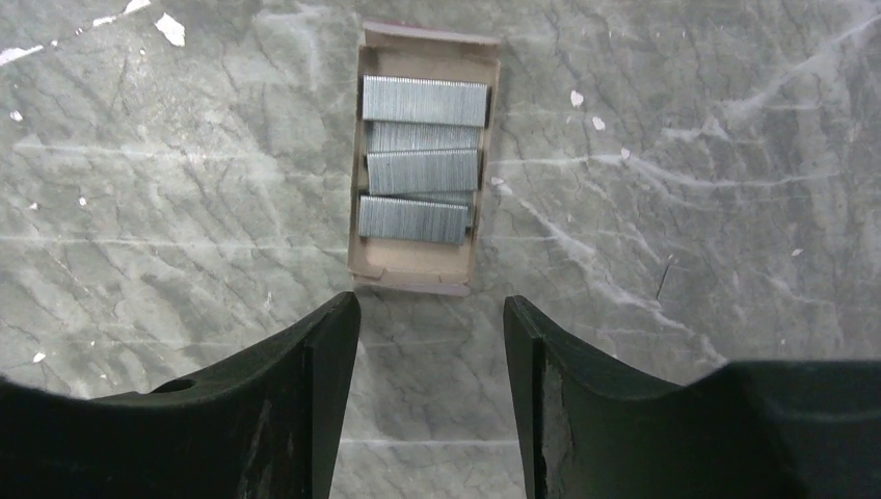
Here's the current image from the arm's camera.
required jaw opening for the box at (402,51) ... 42 millimeters
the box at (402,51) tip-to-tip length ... 80 millimeters
